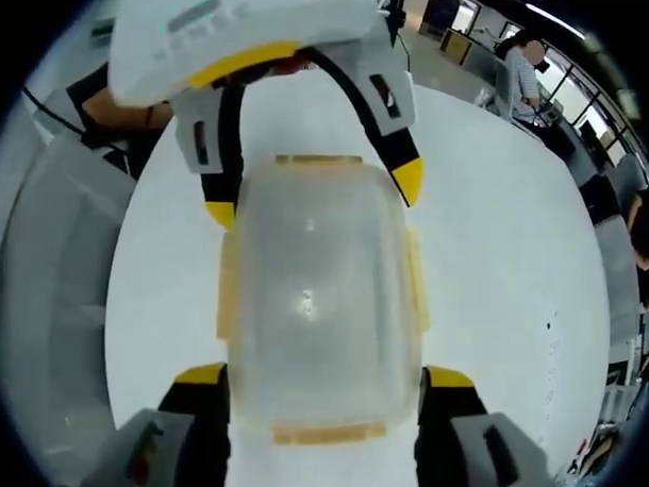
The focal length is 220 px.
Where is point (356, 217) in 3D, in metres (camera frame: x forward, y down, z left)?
(0.172, -0.020, -0.025)

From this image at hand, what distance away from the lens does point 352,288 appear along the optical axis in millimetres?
153

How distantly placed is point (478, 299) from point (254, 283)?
0.221 meters

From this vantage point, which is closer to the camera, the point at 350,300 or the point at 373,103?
the point at 373,103

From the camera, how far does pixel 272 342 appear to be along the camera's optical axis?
134mm

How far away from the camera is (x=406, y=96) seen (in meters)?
0.086

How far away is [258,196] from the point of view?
6.51 inches

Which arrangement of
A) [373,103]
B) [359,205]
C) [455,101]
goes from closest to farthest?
[373,103] < [359,205] < [455,101]

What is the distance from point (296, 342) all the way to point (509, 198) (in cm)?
36.3

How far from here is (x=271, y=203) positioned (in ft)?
0.546

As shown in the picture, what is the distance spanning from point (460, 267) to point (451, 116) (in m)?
0.313

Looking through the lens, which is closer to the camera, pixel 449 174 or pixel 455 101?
pixel 449 174

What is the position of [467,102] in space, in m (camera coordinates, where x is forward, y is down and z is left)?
(0.377, -0.348, -0.344)

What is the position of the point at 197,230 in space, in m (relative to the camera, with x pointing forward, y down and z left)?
(0.202, -0.015, 0.130)

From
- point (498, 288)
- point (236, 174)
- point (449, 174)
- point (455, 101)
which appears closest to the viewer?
point (236, 174)

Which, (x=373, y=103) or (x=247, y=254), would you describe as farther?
(x=247, y=254)

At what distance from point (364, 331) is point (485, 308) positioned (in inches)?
6.17

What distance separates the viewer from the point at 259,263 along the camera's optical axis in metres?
0.153

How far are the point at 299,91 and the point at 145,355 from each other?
1.377ft

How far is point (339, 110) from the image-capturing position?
291 millimetres

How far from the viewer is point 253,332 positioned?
135 mm

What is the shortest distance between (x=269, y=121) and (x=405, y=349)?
1.012 feet

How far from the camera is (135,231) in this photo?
19.7 cm
